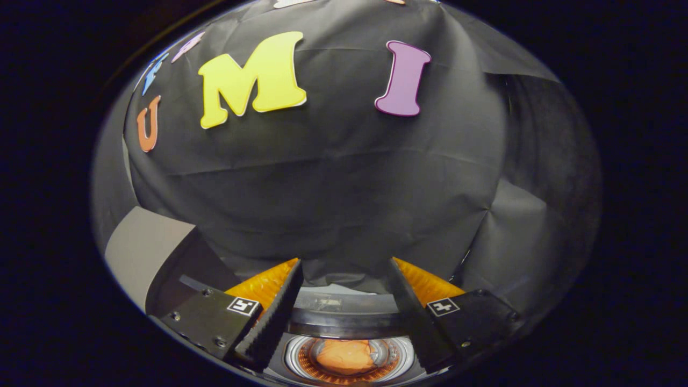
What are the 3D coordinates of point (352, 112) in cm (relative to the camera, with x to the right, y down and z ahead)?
(1.1, -25.2, 41.0)

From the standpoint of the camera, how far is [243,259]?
0.782 metres

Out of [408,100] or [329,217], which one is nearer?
[408,100]

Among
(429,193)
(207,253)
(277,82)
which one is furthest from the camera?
(429,193)

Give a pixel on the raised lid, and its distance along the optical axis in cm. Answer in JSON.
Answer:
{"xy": [341, 301], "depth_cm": 25.8}

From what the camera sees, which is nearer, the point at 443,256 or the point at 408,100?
the point at 408,100

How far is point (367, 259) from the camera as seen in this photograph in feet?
2.438

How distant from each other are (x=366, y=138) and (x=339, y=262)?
2.113ft

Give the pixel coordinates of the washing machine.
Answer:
(344, 327)

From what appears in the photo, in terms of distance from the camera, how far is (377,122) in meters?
0.428

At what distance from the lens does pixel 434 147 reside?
17.45 inches

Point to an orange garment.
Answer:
[346,356]

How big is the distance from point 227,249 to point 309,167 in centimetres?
74.1

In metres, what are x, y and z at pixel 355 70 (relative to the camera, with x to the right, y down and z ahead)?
(0.017, -0.376, 0.337)

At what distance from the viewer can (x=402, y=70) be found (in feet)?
1.067

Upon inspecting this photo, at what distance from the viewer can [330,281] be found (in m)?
0.882

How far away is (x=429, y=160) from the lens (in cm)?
46.8

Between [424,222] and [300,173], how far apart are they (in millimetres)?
466

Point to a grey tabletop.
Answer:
[141, 248]

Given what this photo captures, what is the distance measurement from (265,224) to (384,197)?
18.83 inches

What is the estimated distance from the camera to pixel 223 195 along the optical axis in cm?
53.7
